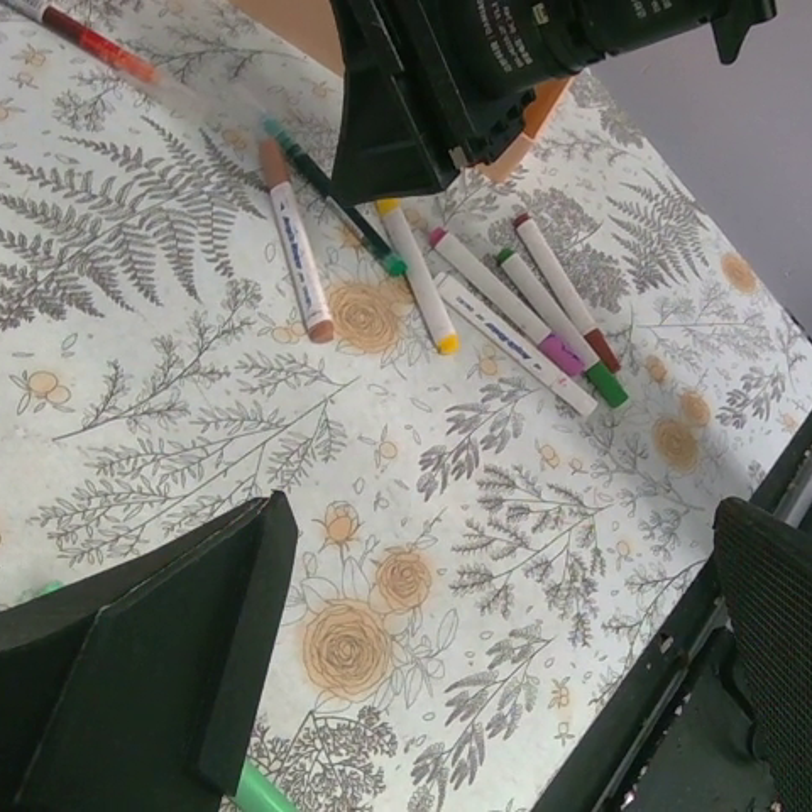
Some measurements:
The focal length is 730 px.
Operator check: the yellow-capped marker at pixel (433, 308) left or right of TCP?
A. right
B. left
-> B.
How much farther forward along the gripper's pointing direction is the yellow-capped marker at pixel (433, 308) than the fingertips?
A. 0.14 m
B. 0.23 m
-> B.
